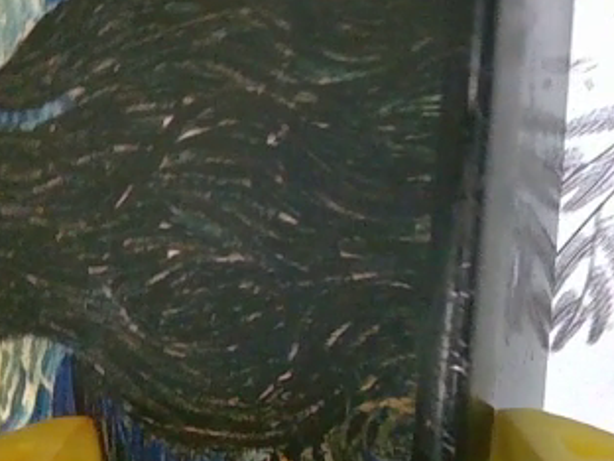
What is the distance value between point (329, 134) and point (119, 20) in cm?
3.4

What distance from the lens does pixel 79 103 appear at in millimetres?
102

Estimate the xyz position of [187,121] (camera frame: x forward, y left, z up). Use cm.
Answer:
(9.5, 1.5, 1.4)

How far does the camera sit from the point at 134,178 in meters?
0.098

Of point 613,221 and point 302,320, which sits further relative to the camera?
point 613,221

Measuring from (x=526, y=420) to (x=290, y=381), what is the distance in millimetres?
27

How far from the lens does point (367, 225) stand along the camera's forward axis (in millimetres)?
87

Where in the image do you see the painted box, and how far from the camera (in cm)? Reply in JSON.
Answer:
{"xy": [136, 132], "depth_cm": 9.8}

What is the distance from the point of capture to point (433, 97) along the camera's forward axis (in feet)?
0.275

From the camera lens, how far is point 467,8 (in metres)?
0.083

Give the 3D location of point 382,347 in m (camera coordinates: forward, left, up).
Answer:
(0.086, -0.008, -0.013)

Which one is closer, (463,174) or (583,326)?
(463,174)

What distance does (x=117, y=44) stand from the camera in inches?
3.91

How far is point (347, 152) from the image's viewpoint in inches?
3.44

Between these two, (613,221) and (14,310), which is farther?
(613,221)

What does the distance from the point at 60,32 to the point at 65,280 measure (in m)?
0.034

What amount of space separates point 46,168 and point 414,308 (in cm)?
5.4

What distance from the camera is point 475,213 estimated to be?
3.29 inches
